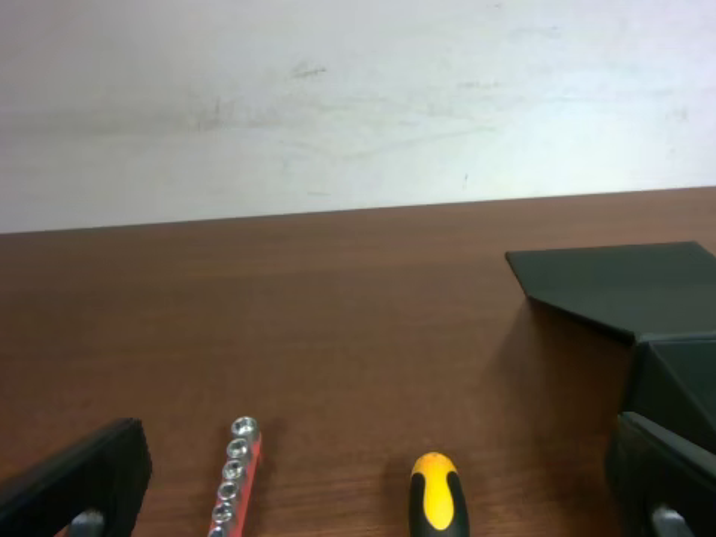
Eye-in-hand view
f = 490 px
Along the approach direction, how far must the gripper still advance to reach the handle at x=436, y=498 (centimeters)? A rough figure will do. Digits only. 9
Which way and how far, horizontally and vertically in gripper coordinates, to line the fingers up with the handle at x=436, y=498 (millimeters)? right: 28; down: 130
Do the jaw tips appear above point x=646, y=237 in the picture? no
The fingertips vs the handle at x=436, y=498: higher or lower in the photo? higher
